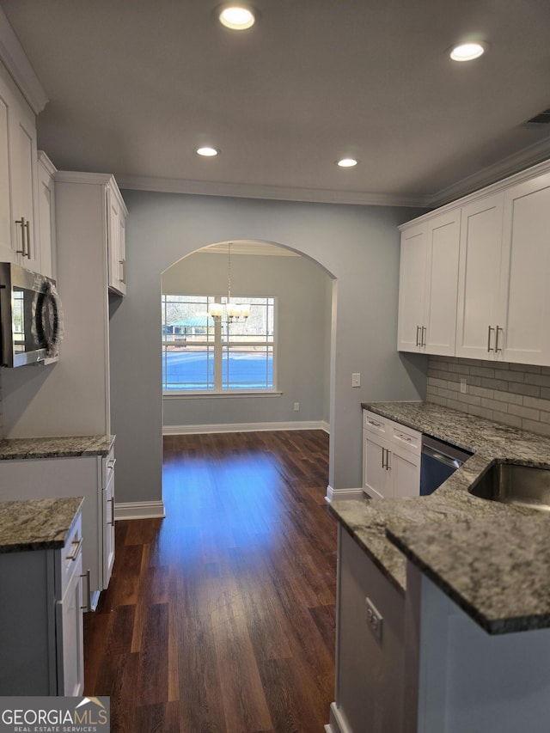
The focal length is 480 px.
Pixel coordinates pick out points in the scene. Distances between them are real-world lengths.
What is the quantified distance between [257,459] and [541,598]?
510 cm

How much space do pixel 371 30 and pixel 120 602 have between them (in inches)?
121

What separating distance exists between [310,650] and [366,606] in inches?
42.0

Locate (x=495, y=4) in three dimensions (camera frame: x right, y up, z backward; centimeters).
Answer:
(79, 129, -171)

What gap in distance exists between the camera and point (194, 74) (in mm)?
2203

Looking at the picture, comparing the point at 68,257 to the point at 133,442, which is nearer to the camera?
the point at 68,257

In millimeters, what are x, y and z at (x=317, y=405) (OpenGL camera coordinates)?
(672, -611, -7578)

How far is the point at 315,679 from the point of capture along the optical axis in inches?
84.4

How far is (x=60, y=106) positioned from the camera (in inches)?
99.7

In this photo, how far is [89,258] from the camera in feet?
9.64

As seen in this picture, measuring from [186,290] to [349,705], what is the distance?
20.2ft

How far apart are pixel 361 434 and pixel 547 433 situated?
163cm

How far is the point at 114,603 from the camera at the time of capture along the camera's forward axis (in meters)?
2.74

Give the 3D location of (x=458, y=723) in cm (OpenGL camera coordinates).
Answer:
(42, -82, -111)

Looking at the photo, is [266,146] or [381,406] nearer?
[266,146]

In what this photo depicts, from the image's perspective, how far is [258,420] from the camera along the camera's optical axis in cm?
744

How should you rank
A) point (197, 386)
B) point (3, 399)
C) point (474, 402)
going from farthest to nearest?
1. point (197, 386)
2. point (474, 402)
3. point (3, 399)

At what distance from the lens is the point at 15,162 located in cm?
214

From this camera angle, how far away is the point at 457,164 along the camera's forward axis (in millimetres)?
3383

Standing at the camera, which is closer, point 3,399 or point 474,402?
point 3,399

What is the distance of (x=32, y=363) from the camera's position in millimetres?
2207

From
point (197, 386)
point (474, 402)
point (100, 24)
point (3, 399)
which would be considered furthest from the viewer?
point (197, 386)

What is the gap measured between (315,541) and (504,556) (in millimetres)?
2745
